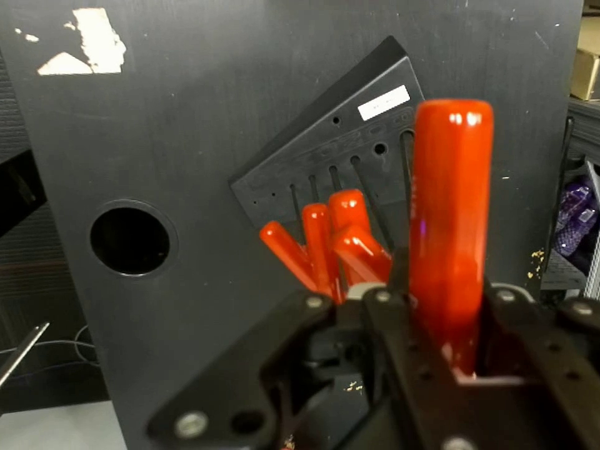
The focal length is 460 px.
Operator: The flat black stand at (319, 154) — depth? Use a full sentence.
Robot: Looking through the camera, the flat black stand at (319, 154) is about 0.403 metres away.
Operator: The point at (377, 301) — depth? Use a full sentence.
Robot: Looking through the camera, the point at (377, 301) is about 0.122 metres away.
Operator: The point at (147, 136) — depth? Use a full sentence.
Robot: Looking through the camera, the point at (147, 136) is about 0.421 metres away.
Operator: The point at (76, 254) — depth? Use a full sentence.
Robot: Looking through the camera, the point at (76, 254) is about 0.466 metres away.
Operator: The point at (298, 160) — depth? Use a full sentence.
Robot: Looking through the camera, the point at (298, 160) is about 0.408 metres away.
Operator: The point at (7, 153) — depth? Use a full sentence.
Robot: Looking through the camera, the point at (7, 153) is about 1.179 metres away.
